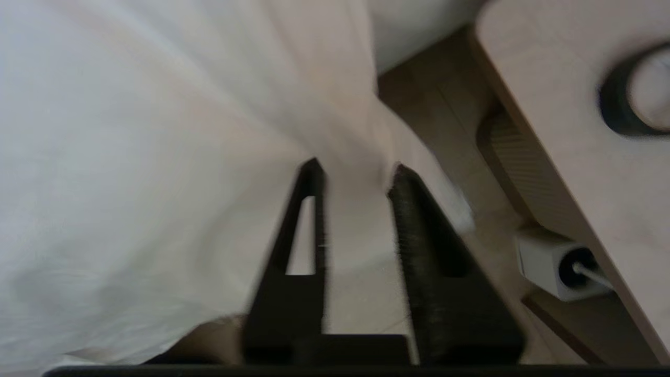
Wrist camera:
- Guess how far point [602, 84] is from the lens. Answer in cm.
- About 23.9 cm
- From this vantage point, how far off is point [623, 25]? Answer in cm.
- About 23.0 cm
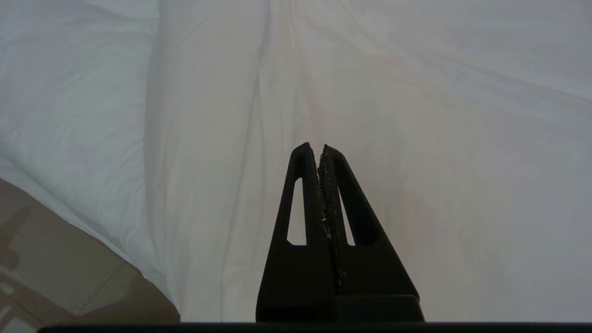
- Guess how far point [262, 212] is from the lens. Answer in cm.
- About 22.7 cm
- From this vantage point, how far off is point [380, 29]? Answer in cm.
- About 31.5 cm
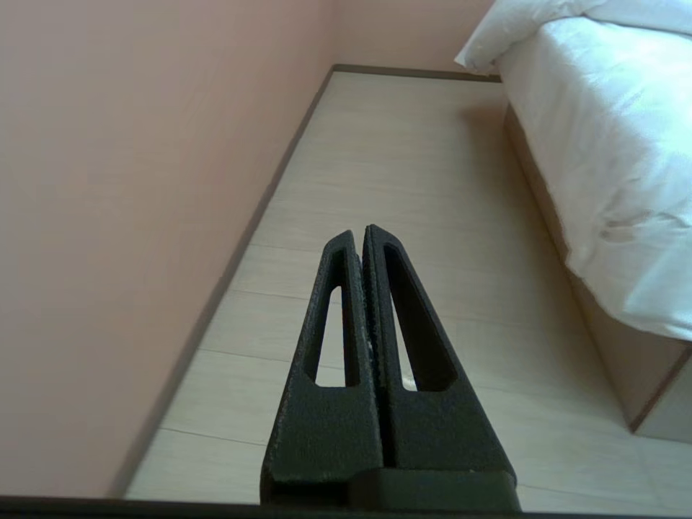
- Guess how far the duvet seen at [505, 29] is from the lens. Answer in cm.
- About 137.1 cm
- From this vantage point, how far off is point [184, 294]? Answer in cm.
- About 90.9 cm
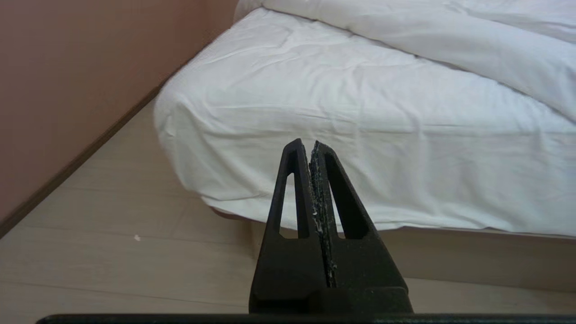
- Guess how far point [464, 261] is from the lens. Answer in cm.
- About 75.3 cm
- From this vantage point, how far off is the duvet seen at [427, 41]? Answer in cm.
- About 61.2 cm
